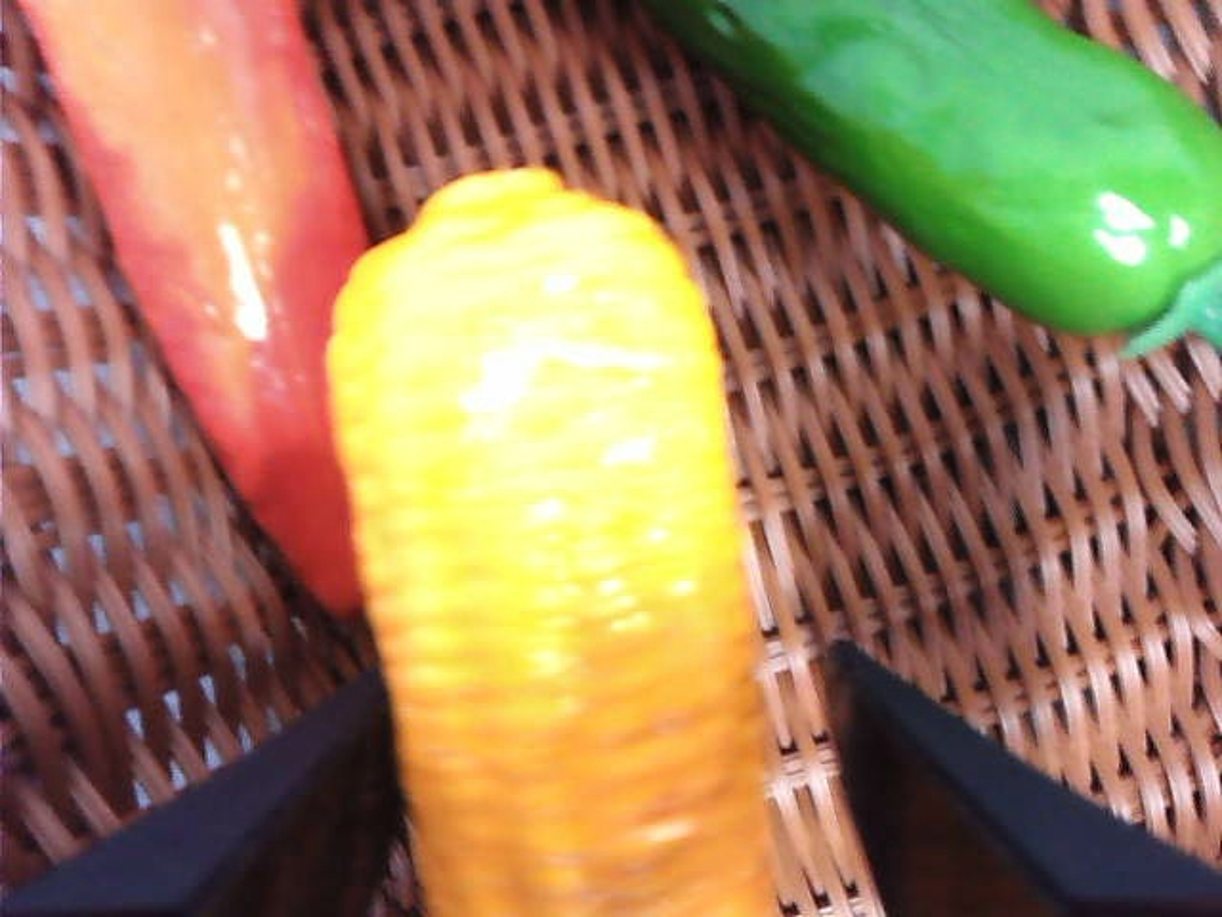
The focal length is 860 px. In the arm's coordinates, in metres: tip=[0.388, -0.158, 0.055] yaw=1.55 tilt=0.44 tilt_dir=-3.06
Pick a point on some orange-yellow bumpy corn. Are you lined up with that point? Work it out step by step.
Orange-yellow bumpy corn: at (554, 574)
Going straight down, the gripper lands at: (632, 668)
Offset right in the image ≈ -0.006 m
Offset up in the image ≈ 0.015 m
Image right, in the arm's axes = (cos(yaw), sin(yaw)) = (cos(1.55), sin(1.55)) = (0.021, 1.000)
Image up, in the arm's axes = (-sin(yaw), cos(yaw)) = (-1.000, 0.021)
Move = offset right × image right + offset up × image up = -0.006 × (0.021, 1.000) + 0.015 × (-1.000, 0.021) = (-0.015, -0.006) m
New position = tip + move = (0.388, -0.158) + (-0.015, -0.006) = (0.373, -0.164) m
Distance to move = √((-0.015)² + (-0.006)²) = 0.016 m
Lined up (within 0.02 m)? 0.016 < 0.02, so yes
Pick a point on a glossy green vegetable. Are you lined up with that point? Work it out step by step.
Glossy green vegetable: at (974, 153)
Going straight down, the gripper lands at: (632, 668)
Offset right in the image ≈ 0.045 m
Offset up in the image ≈ 0.067 m
Image right, in the arm's axes = (cos(yaw), sin(yaw)) = (cos(1.55), sin(1.55)) = (0.021, 1.000)
Image up, in the arm's axes = (-sin(yaw), cos(yaw)) = (-1.000, 0.021)
Move = offset right × image right + offset up × image up = 0.045 × (0.021, 1.000) + 0.067 × (-1.000, 0.021) = (-0.066, 0.046) m
New position = tip + move = (0.388, -0.158) + (-0.066, 0.046) = (0.322, -0.112) m
Distance to move = √((-0.066)² + 0.046²) = 0.080 m
Lined up (within 0.02 m)? 0.080 ≥ 0.02, so no
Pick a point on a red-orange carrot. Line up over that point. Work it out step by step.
Red-orange carrot: at (210, 249)
Going straight down, the gripper lands at: (632, 668)
Offset right in the image ≈ -0.052 m
Offset up in the image ≈ 0.055 m
Image right, in the arm's axes = (cos(yaw), sin(yaw)) = (cos(1.55), sin(1.55)) = (0.021, 1.000)
Image up, in the arm's axes = (-sin(yaw), cos(yaw)) = (-1.000, 0.021)
Move = offset right × image right + offset up × image up = -0.052 × (0.021, 1.000) + 0.055 × (-1.000, 0.021) = (-0.056, -0.051) m
New position = tip + move = (0.388, -0.158) + (-0.056, -0.051) = (0.332, -0.209) m
Distance to move = √((-0.056)² + (-0.051)²) = 0.076 m
Lined up before moving (within 0.02 m)? 0.076 ≥ 0.02, so no
